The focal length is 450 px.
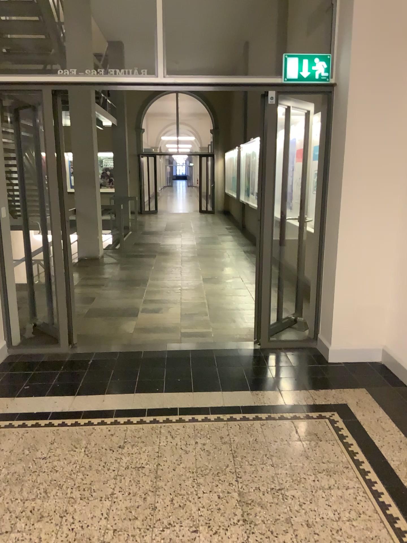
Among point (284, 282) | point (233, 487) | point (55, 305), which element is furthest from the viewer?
point (284, 282)

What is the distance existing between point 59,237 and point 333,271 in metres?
2.19

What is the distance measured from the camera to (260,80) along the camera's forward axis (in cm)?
338

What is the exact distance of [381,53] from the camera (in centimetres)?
322

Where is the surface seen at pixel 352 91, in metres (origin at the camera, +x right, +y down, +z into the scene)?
(1.07, -1.25, 3.22)

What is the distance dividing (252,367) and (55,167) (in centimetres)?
219

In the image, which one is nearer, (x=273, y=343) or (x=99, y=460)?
(x=99, y=460)

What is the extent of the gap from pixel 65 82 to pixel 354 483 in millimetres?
3228

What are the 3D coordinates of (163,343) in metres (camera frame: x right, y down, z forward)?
(-0.35, 0.70, 4.01)

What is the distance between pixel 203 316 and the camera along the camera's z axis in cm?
468

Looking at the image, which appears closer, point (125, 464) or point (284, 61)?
point (125, 464)

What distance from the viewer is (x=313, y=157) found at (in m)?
4.24

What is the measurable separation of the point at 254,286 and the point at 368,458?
201cm

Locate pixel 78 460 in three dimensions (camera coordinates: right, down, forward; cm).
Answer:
(-65, 102, 237)

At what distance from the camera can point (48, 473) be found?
7.45ft

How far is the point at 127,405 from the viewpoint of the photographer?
9.40 ft

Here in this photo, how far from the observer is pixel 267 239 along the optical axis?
3.93m

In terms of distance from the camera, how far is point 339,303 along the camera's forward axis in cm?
354

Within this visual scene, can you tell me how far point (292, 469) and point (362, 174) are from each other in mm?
2157

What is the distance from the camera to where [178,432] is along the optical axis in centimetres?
263

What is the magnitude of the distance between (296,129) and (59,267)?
2509 mm

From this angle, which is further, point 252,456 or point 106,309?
point 106,309

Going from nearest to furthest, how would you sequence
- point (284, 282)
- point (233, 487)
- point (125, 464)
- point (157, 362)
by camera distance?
point (233, 487), point (125, 464), point (157, 362), point (284, 282)
